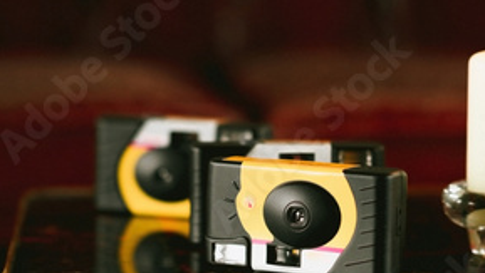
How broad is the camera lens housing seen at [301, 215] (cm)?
4.6 centimetres
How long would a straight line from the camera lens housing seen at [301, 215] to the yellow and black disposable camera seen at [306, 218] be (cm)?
0.6 centimetres
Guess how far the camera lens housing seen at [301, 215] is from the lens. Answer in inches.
40.4 inches
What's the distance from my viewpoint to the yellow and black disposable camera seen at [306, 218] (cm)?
102.0 centimetres
